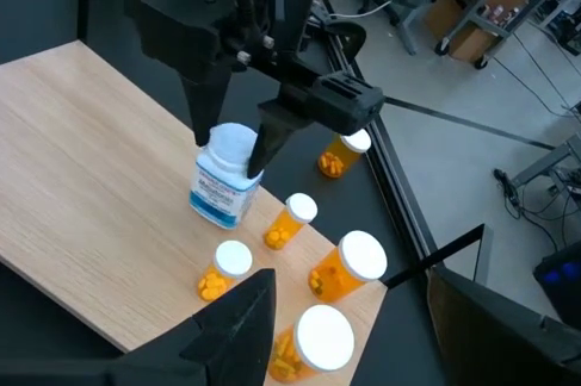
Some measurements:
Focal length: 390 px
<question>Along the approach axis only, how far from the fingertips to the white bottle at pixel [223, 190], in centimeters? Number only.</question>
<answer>19.6</answer>
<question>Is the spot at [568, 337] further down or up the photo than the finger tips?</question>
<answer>Down.</answer>
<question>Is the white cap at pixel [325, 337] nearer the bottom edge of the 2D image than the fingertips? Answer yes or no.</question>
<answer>Yes.</answer>
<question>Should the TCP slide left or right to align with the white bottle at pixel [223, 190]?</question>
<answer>left</answer>
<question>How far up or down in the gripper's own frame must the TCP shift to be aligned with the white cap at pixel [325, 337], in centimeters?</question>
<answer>down: 11.4</answer>
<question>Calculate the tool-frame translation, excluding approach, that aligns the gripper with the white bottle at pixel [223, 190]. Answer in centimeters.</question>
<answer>left: 8.3, then down: 3.2</answer>
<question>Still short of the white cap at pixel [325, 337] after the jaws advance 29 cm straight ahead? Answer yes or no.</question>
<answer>No.</answer>
